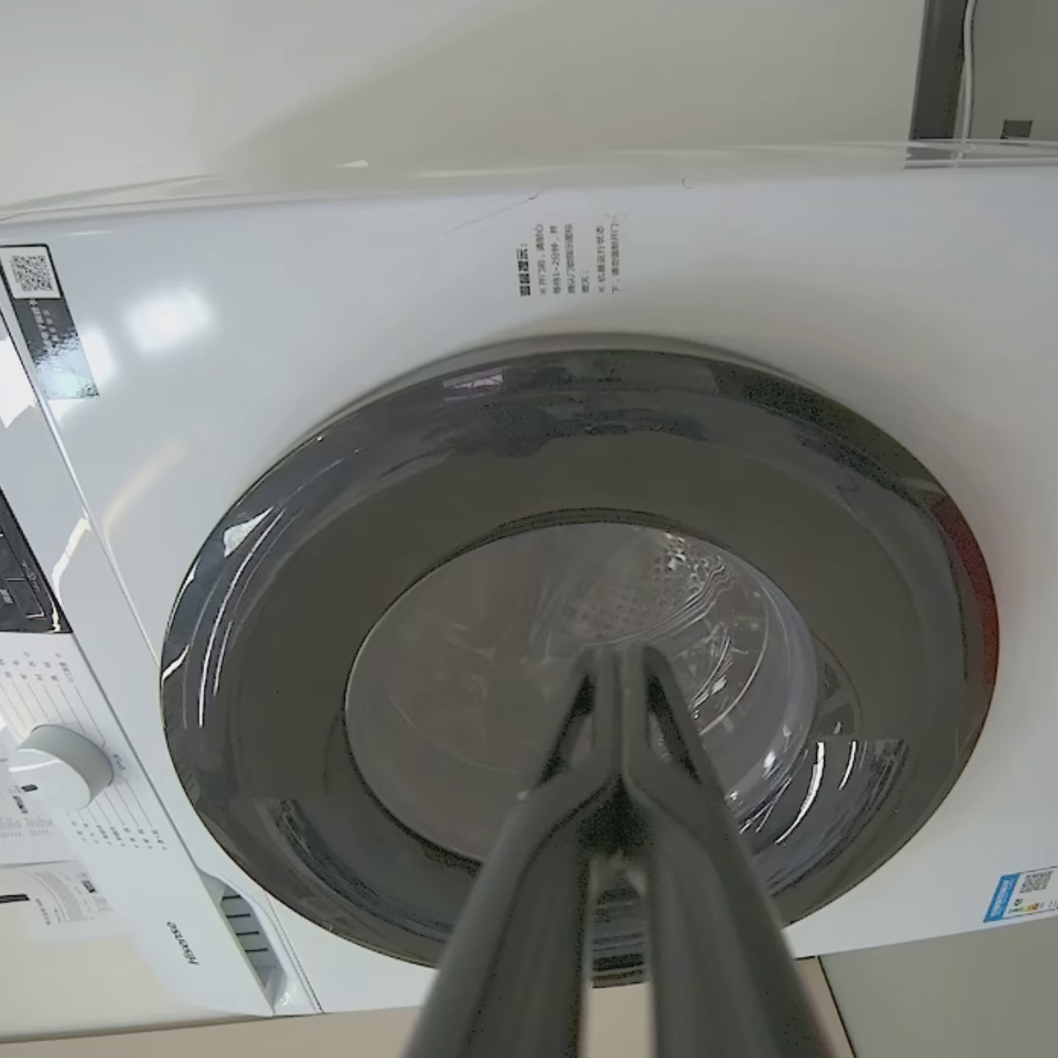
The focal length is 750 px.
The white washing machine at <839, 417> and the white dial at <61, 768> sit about 20.4 in from each other.
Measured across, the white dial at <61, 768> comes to 2.2 in.
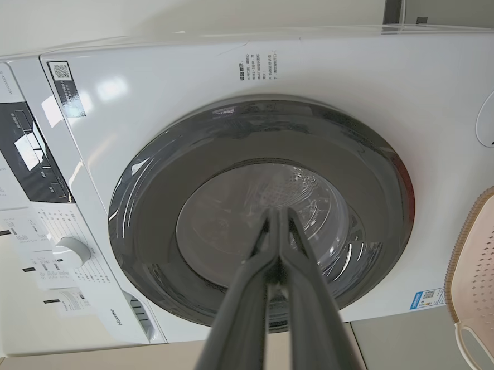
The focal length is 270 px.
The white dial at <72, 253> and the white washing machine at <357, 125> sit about 20.5 in from each other.
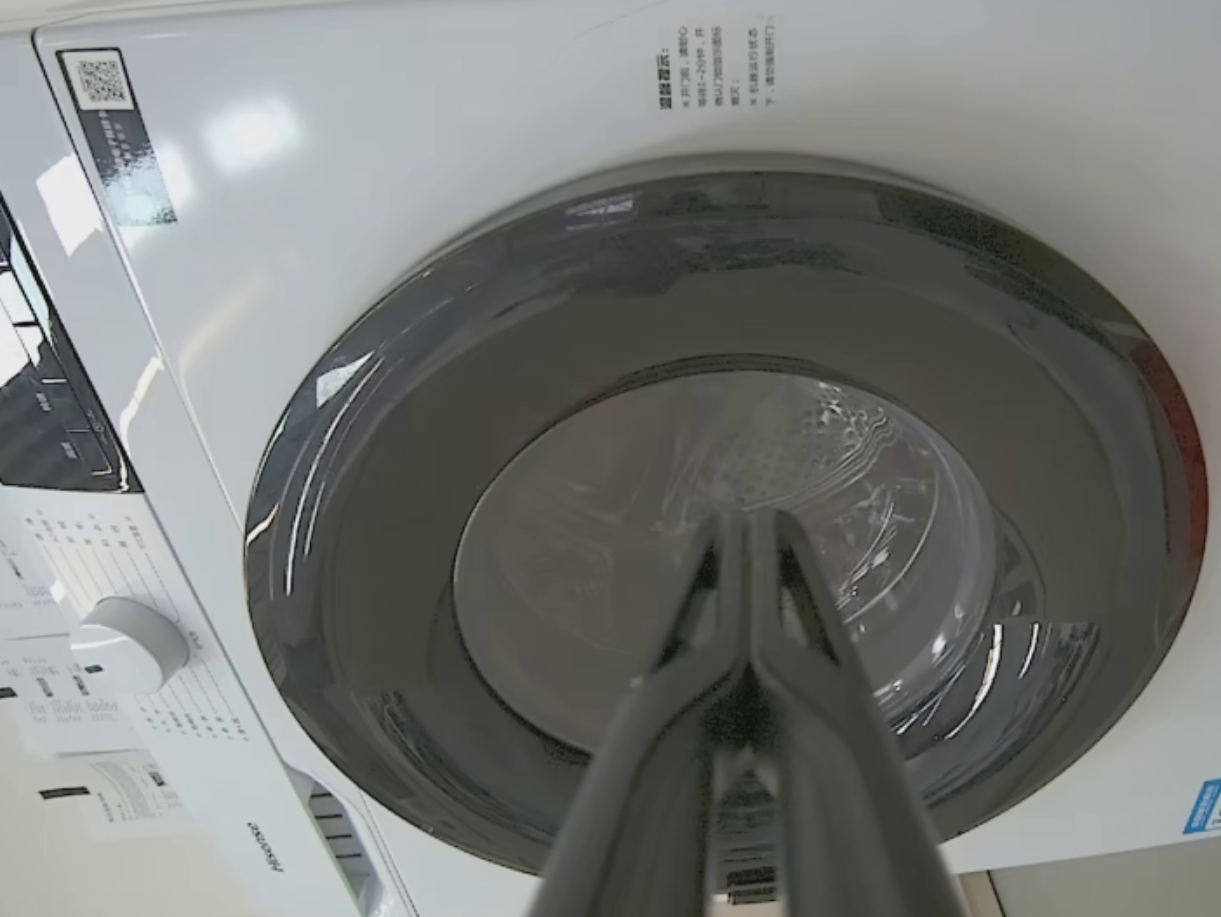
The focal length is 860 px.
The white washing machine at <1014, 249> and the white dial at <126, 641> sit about 20.2 in from each other.
